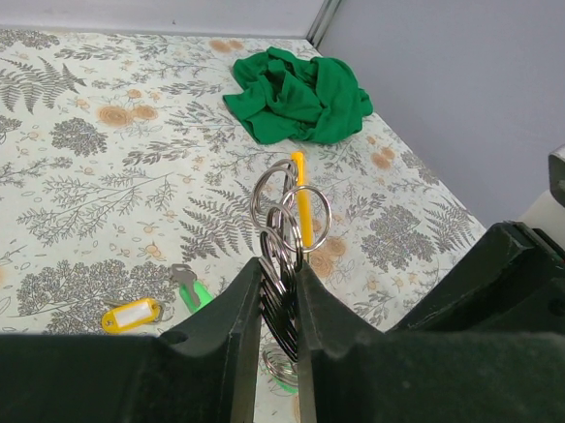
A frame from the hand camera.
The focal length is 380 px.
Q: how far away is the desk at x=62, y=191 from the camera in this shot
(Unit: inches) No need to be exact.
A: 15 in
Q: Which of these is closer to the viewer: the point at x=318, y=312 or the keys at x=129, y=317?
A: the point at x=318, y=312
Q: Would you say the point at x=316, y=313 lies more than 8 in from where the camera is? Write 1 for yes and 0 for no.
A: 0
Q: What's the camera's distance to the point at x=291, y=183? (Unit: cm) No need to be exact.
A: 17 cm
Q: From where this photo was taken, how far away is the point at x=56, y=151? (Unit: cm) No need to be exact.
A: 41 cm
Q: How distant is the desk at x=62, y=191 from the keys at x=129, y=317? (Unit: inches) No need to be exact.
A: 6 in
